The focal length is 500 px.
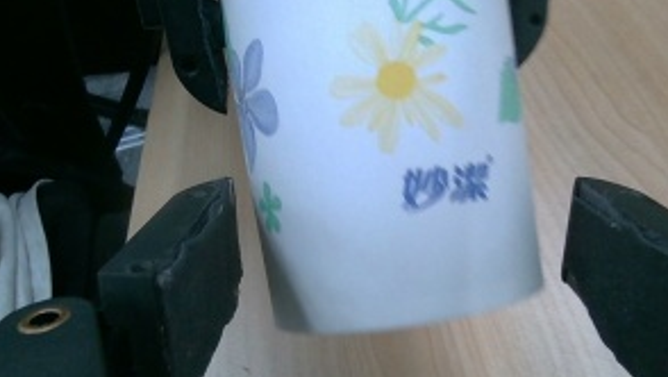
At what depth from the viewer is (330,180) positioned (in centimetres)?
8.3

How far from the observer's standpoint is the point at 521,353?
0.577ft

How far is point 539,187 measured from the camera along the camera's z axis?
216 mm

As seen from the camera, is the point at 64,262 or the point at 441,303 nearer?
the point at 441,303

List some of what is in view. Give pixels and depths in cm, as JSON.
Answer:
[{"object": "cup", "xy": [382, 116], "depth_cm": 8.1}]

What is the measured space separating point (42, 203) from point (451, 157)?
0.291 metres

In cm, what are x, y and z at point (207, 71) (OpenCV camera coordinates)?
(-2.6, -2.4, 10.3)

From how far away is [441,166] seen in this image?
0.267 feet

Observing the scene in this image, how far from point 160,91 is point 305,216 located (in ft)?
0.910

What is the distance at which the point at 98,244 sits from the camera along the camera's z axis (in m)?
0.298

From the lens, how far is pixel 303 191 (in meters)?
0.085

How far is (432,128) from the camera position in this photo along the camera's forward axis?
8.1cm

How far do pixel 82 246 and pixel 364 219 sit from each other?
0.257 meters

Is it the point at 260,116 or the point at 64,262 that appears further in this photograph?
the point at 64,262

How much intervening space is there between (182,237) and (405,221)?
3.5 centimetres

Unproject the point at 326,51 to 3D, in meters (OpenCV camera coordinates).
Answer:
(-0.001, -0.023, 0.081)

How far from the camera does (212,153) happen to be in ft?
0.923

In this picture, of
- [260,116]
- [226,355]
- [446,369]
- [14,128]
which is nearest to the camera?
[260,116]
